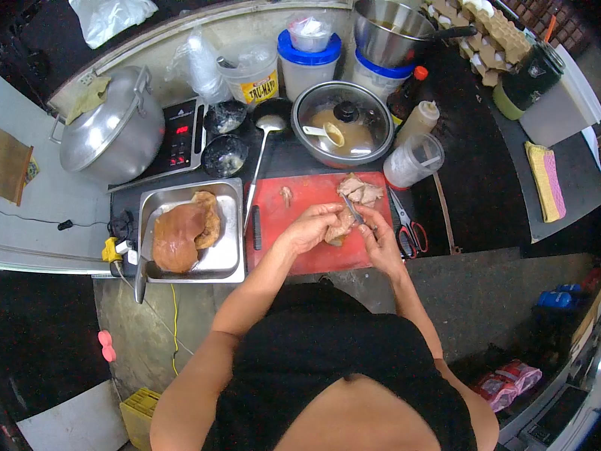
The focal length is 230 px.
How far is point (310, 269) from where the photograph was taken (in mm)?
575

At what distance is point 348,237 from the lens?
24.37 inches

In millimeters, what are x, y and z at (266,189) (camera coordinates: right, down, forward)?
(-92, -97, 613)

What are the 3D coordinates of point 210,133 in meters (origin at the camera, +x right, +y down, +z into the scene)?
(-0.277, -0.285, 0.636)

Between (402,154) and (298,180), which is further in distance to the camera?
(298,180)

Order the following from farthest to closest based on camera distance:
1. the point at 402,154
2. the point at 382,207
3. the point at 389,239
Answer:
1. the point at 382,207
2. the point at 402,154
3. the point at 389,239

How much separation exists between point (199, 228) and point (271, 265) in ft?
0.892

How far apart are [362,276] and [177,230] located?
105.8 centimetres

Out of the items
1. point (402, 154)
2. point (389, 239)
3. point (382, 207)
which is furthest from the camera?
point (382, 207)

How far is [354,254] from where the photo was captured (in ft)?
1.934

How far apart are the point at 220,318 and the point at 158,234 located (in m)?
0.329

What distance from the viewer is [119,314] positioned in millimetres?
1286

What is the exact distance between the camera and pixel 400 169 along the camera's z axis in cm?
51.9

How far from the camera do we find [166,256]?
0.503 metres

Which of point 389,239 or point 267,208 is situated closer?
point 389,239

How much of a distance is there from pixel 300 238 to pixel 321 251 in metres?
0.238

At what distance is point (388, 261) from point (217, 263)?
16.91 inches

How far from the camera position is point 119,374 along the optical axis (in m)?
1.174

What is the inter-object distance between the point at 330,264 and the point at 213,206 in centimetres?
34.5

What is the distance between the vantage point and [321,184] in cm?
62.2

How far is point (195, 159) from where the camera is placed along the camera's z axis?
1.955ft

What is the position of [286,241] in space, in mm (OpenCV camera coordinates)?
(-24, 25, 379)
